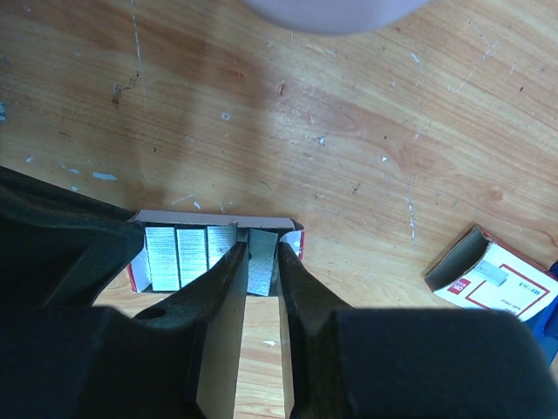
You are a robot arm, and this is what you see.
<question>I'd like to know which is nearer the camera: the point at [438, 287] or the point at [528, 322].</question>
<answer>the point at [438, 287]</answer>
<question>Range to the point at [131, 61] (m)?</question>
<answer>0.116 metres</answer>
<question>In this picture, how far from the camera is the point at [30, 98] (m)?</question>
<answer>0.117 metres</answer>
<question>Is the point at [82, 262] further away from the camera than the point at [99, 340]? Reply YES or NO.</question>
<answer>YES</answer>
<question>For the log: distance between the point at [438, 287] and the point at [30, 98] (m)?</question>
<answer>0.195 metres</answer>
<question>What's the camera depth reading for the point at [506, 104] (m)?</question>
<answer>0.141 metres</answer>
